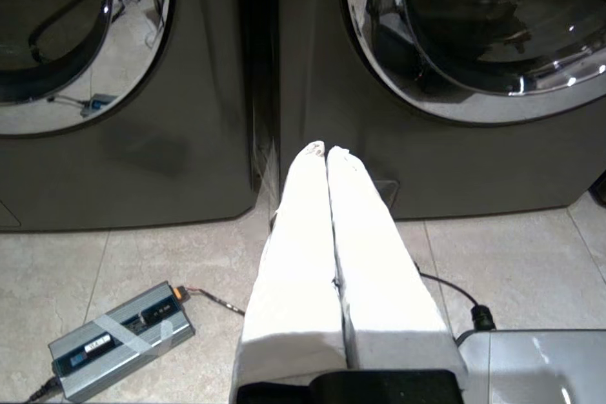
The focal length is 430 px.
narrower than 200 mm, the grey power box located at (x=144, y=327)?
Yes.
